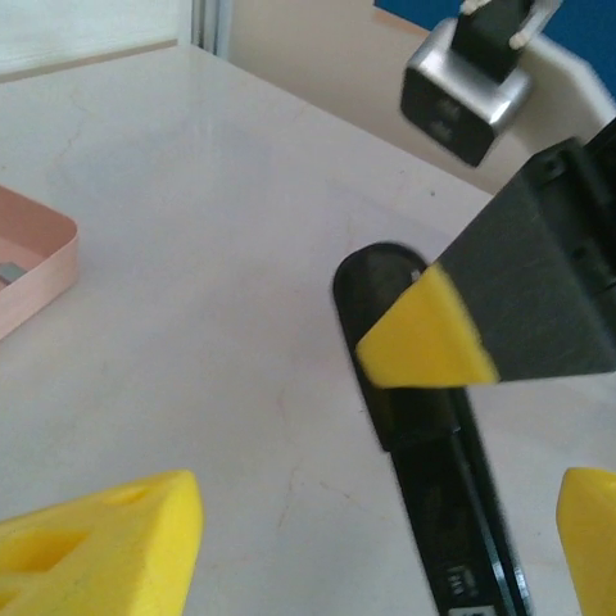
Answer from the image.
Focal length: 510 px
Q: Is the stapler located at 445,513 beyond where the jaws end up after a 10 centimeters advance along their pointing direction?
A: no
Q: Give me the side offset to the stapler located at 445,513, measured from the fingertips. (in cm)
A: 2.1 to the right
